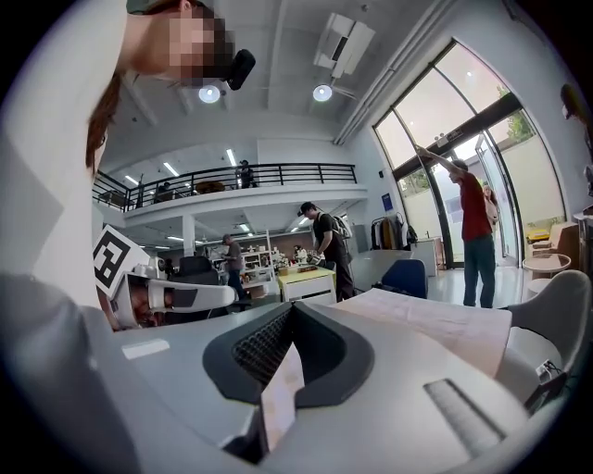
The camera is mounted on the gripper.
Please report the distance between the lens and the point at <384, 222>. 3.30 meters
Please report the distance between the lens and the point at <309, 238>. 7.96 meters
Please report the distance between the lens and the point at <233, 161>. 5.87 meters
Please report the distance between the lens and the point at <226, 194>. 3.33 meters
Please report the distance between the lens and the point at <336, 257>. 1.94 meters
Please report the distance between the lens and the point at <222, 230>. 6.19 meters
Depth of the point at <372, 229> from the viewer? 3.73 meters
